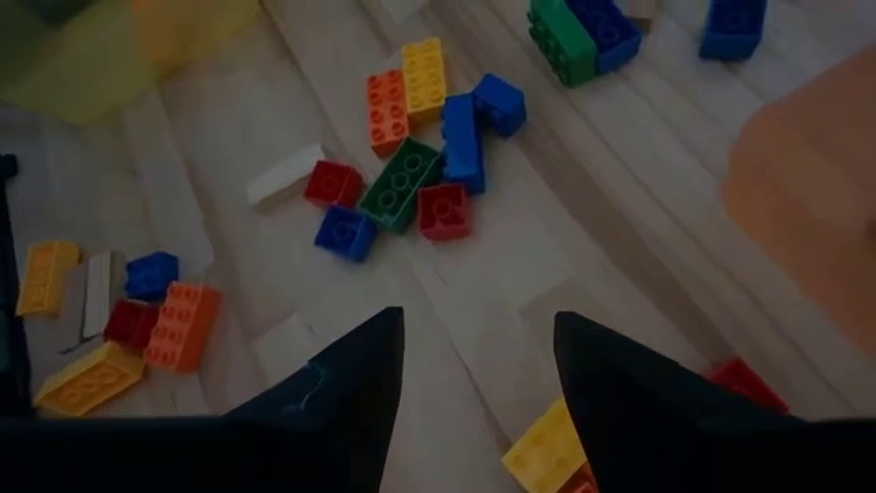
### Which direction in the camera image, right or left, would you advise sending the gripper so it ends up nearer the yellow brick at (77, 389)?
left

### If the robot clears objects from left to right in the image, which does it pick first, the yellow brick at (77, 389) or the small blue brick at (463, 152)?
the yellow brick

